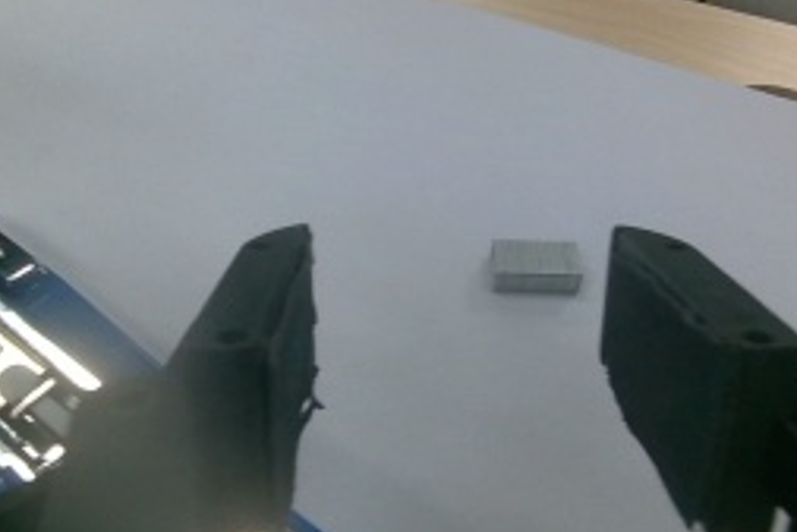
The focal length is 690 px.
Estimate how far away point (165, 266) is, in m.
0.197
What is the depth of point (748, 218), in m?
0.211
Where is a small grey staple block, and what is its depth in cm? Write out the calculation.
Pixel: (537, 266)
Edge pixels: (493, 266), (581, 266)
Apparent size = 581 − 493 = 88 px
Actual size ≈ 2.4 cm
Depth = focal length × actual size ÷ apparent size = 690 × 2.4 ÷ 88 = 18.8 cm
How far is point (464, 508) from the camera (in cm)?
14.9
